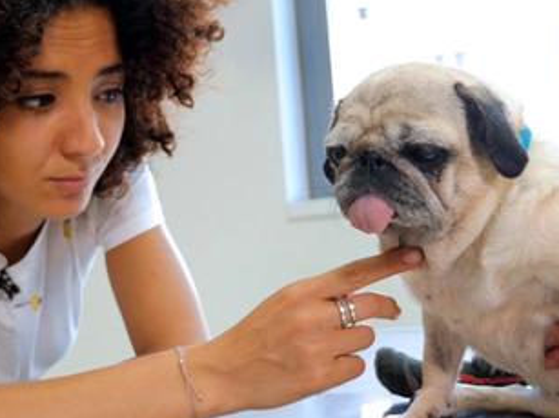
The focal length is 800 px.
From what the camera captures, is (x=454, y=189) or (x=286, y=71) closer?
(x=454, y=189)

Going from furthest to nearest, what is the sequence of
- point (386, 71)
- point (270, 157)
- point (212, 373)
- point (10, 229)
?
point (270, 157) > point (10, 229) > point (386, 71) > point (212, 373)

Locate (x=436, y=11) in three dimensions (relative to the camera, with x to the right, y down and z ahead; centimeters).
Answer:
(48, -60, 243)

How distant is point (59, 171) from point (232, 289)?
1.46m

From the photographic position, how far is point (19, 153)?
916mm

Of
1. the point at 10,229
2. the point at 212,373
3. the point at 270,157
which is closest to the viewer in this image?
the point at 212,373

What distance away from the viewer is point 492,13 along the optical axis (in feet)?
7.79

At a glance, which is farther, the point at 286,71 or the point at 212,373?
the point at 286,71

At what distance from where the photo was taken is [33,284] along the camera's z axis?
3.65 ft

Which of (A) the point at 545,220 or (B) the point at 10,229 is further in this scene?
(B) the point at 10,229

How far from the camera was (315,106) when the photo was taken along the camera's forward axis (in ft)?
8.31

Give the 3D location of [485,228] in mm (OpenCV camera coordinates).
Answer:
(217, 20, 845)

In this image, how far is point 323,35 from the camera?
2.54 metres

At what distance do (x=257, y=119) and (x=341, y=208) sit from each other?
1.53 metres

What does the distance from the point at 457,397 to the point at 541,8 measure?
166 centimetres

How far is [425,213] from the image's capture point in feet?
2.67

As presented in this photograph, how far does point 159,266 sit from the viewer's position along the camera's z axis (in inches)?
46.6

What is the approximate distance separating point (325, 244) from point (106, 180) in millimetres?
1184

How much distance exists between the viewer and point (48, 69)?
0.90m

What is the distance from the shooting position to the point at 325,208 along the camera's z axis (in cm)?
227

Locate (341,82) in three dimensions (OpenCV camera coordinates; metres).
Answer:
(0.20, -0.41, 2.57)

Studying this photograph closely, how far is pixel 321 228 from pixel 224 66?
1.88 feet

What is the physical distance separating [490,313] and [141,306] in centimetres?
53
